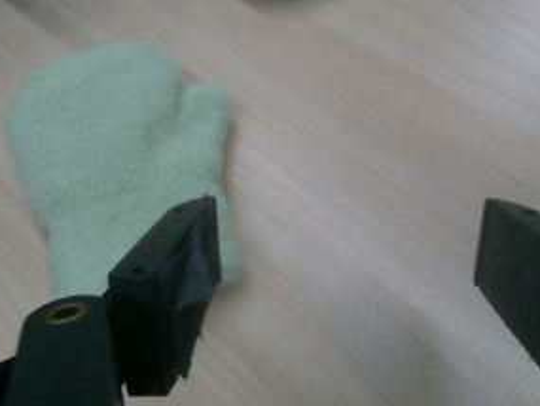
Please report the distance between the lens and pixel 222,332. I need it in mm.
It's 140mm away.
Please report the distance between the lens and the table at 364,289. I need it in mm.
It's 140mm away.
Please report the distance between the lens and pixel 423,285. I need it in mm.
It's 137mm away.
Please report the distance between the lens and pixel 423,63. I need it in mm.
It's 185mm away.
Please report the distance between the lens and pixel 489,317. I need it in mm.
It's 129mm away.
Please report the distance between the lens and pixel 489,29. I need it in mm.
It's 190mm away.
